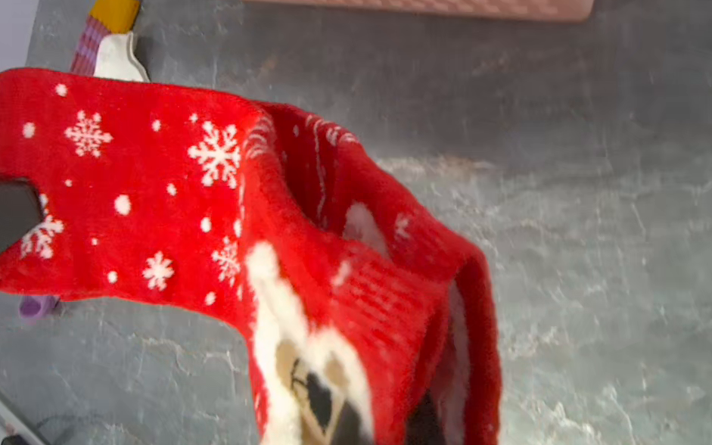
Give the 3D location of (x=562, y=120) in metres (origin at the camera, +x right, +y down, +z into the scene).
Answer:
(0.105, -0.049, 0.248)

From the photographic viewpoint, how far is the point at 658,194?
22.5 centimetres

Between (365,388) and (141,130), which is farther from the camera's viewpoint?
(141,130)

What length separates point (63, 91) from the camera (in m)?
0.192

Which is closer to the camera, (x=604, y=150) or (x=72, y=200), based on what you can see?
(x=72, y=200)

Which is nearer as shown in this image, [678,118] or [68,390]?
[678,118]

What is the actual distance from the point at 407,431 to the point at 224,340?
319mm

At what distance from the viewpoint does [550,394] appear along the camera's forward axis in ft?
0.836

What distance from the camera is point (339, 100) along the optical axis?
32.8 centimetres

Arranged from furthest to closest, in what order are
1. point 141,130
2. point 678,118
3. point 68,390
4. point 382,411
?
point 68,390 > point 678,118 > point 141,130 > point 382,411

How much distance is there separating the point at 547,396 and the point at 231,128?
0.189m

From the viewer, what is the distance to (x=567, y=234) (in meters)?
0.248

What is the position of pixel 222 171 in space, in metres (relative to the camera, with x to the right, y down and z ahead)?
(-0.046, -0.018, 0.179)

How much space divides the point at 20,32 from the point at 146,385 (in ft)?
1.505

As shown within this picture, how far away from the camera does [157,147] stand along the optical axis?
18.6cm

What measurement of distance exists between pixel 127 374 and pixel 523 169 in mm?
358

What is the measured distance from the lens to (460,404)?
11.1 centimetres

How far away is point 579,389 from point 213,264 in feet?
0.572

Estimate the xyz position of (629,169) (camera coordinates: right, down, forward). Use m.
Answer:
(0.128, -0.024, 0.232)

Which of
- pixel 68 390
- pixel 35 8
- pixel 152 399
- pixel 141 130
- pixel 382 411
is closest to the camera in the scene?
pixel 382 411

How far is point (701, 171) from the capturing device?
8.49 inches

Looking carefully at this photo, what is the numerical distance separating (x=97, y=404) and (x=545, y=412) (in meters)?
0.378

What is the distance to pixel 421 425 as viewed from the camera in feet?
0.284
